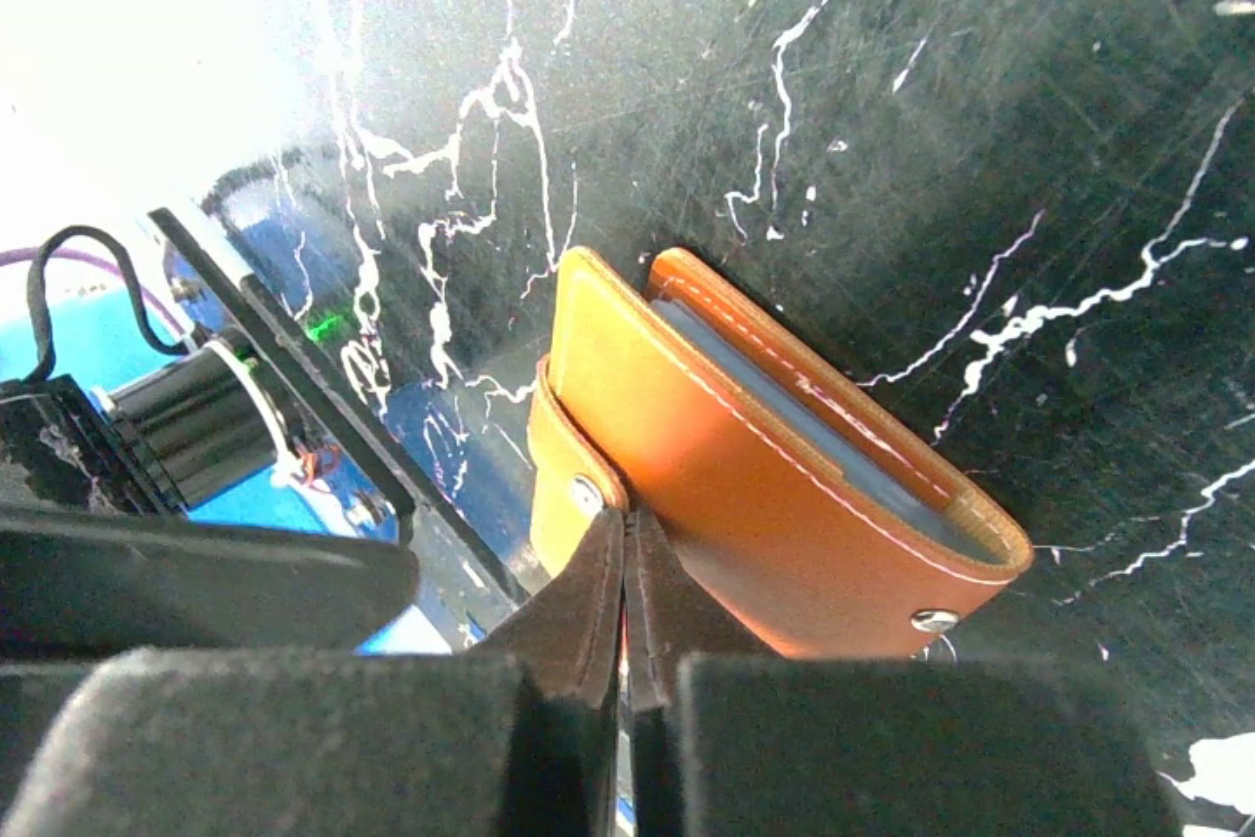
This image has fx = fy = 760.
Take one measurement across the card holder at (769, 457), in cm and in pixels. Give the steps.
True size: about 7.8 cm
Edges: (550, 354), (915, 648)
Size in pixels = sqrt((915 - 550)^2 + (648 - 354)^2) = 469 px
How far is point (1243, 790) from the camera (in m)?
0.10
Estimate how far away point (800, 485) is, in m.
0.11
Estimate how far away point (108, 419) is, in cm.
30.8
